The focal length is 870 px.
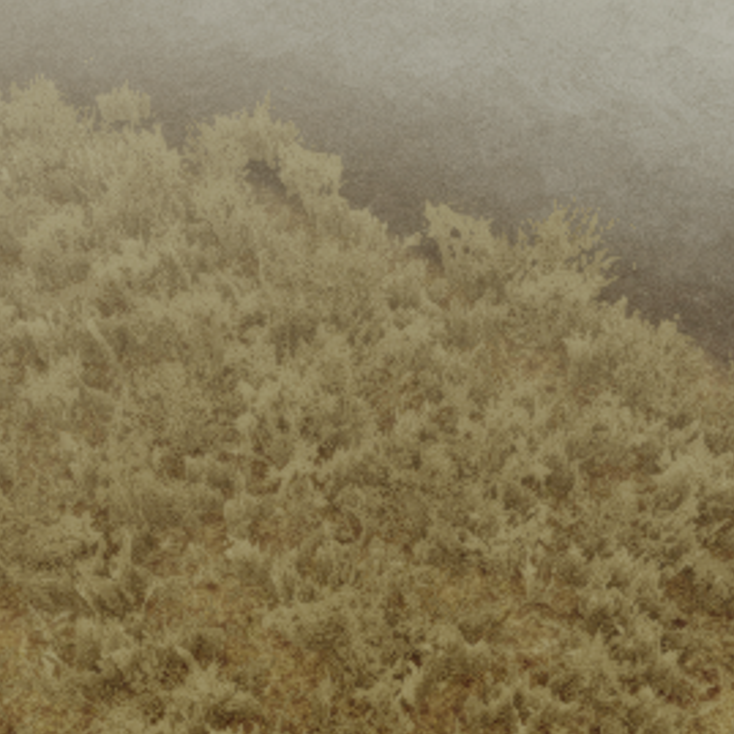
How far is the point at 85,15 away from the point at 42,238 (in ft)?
14.4

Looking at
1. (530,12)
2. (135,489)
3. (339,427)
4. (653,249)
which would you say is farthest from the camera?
(530,12)

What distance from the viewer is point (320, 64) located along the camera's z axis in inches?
352

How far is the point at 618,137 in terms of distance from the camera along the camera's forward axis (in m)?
8.05

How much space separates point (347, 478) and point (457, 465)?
2.05 feet

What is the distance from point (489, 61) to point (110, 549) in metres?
6.35

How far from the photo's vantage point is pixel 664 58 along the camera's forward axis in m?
9.13

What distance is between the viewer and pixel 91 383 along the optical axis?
18.8 feet

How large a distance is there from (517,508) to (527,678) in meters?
1.19

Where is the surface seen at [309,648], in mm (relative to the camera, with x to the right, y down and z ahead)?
(-298, 1452, 4276)

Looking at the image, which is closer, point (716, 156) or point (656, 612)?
point (656, 612)

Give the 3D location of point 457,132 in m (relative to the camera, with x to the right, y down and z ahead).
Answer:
(0.75, -1.87, 8.08)

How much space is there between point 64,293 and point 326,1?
5538 millimetres

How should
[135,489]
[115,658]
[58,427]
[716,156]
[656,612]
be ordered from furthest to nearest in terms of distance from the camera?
[716,156] → [58,427] → [135,489] → [656,612] → [115,658]

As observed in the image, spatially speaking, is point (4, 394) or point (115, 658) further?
point (4, 394)

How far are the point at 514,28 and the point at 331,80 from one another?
6.79ft

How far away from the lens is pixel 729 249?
688 cm

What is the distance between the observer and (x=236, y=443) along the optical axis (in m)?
5.36

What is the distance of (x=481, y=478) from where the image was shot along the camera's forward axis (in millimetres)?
4601

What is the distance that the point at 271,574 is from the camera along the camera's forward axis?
4.23 m

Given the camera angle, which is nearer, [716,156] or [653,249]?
[653,249]

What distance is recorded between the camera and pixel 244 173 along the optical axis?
23.2 ft

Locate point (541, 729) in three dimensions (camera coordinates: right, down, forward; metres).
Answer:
(0.85, 1.77, 3.99)
